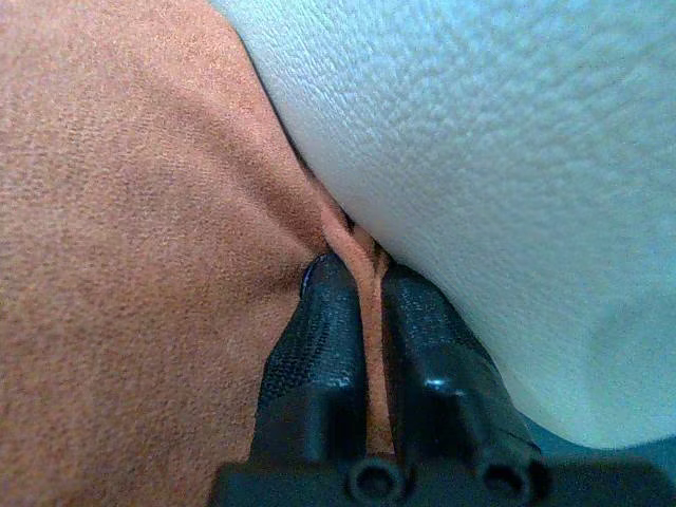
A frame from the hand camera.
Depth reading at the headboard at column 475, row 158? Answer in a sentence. I'd say 57 millimeters.
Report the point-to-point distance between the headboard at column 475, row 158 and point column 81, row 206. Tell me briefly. approx 55 millimeters
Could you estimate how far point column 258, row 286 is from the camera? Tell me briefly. Approximately 77 millimeters.
